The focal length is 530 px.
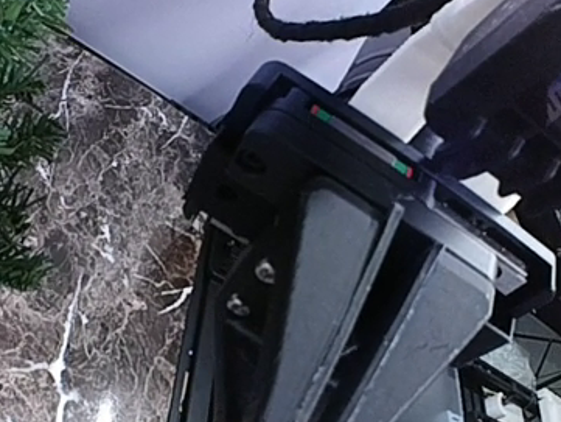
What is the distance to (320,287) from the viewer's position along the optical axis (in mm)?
108

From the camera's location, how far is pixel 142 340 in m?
0.482

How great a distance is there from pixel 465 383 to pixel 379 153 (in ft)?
2.682

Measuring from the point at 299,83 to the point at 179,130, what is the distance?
58.7cm

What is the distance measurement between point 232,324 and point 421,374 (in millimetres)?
59

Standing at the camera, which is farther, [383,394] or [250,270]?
[250,270]

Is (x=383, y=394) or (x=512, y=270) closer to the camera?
(x=383, y=394)

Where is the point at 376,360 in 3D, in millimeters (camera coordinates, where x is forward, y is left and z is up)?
(106, -20, -31)

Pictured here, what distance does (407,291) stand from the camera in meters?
0.113

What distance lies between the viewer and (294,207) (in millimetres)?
120

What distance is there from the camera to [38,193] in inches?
19.30

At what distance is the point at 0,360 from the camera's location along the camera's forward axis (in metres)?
0.376

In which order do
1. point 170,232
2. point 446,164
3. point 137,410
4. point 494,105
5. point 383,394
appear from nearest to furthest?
point 494,105, point 383,394, point 446,164, point 137,410, point 170,232

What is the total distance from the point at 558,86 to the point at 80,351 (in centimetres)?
44.3

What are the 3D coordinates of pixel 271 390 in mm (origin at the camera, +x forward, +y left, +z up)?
(100, 2, -35)

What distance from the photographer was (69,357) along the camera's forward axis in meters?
0.421

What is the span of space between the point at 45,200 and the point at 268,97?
428 mm

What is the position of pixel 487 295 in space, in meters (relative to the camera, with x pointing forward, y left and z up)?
(0.117, -0.048, -0.019)

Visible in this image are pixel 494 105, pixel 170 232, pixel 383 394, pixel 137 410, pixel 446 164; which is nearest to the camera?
pixel 494 105

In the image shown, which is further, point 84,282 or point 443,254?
point 84,282

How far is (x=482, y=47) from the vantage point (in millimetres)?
79

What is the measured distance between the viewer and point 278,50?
28.83 inches

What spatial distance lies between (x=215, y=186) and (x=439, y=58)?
0.226ft
